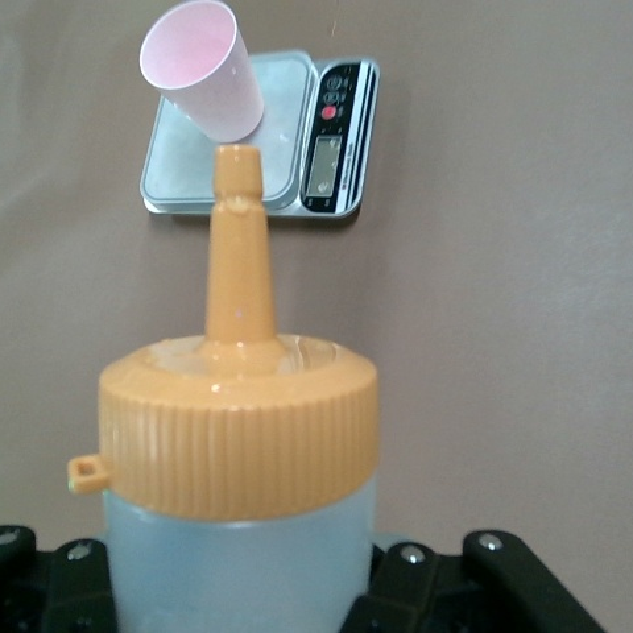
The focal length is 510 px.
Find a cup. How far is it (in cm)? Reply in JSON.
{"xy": [193, 58], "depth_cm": 40.6}
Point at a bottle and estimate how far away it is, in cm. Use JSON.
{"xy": [234, 464], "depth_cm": 8.5}
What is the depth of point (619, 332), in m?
0.34
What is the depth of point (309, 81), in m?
0.43
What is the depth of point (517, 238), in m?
0.37
